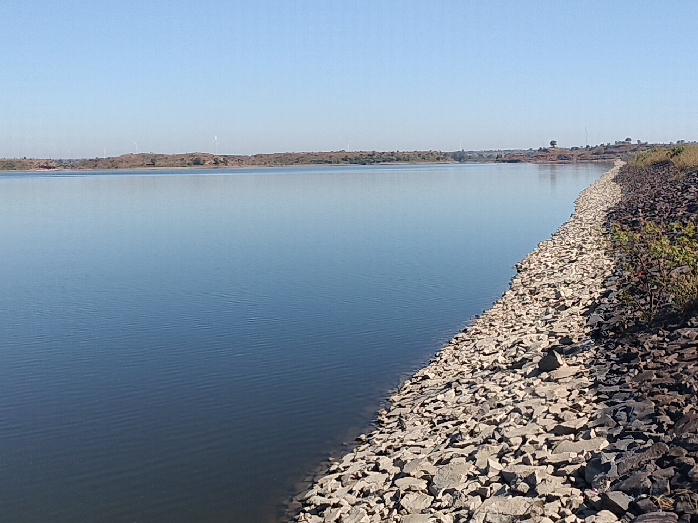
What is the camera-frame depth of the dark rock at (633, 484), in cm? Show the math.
Edge pixels: (614, 487), (650, 480)
Physical size across the line of sight ~ 26.0 cm
Apparent size = sqrt((650 - 614)**2 + (487 - 480)**2) = 37 px
Focal length ~ 730 px
Distance = focal length * physical size / apparent size = 730 * 26.0 / 37 = 513.0 cm
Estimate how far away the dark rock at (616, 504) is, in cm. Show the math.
Edge pixels: (601, 494), (628, 507)
Physical size across the line of sight ~ 21.0 cm
Apparent size = sqrt((628 - 601)**2 + (507 - 494)**2) = 30 px
Distance = focal length * physical size / apparent size = 730 * 21.0 / 30 = 511.0 cm
